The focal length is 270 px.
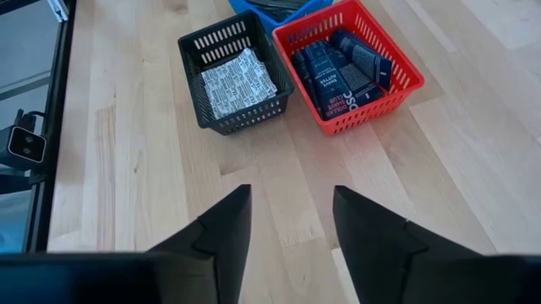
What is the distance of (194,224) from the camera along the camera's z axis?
7.2 centimetres

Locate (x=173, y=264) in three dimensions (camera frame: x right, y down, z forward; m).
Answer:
(-0.013, 0.016, 0.038)

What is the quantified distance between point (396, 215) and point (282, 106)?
25.7cm

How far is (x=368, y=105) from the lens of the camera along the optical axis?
0.277 meters

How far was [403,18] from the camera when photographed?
37.8cm

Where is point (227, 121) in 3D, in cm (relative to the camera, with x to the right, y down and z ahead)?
(-4.6, -3.4, 30.6)

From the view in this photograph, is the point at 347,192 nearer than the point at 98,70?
Yes

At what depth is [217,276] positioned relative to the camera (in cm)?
6.0

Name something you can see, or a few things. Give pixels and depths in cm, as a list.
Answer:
- black basket (232,72): 37.6 cm
- red basket (359,62): 32.5 cm

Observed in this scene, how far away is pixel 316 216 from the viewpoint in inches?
11.30

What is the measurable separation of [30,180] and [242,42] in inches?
13.85

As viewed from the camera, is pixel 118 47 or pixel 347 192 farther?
pixel 118 47

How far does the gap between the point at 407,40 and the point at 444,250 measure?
375 mm

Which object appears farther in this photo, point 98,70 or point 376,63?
point 98,70

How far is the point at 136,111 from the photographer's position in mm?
400

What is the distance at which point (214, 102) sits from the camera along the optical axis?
35.7cm

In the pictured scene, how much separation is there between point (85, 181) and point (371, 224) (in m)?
0.400

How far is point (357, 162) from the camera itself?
0.303 meters
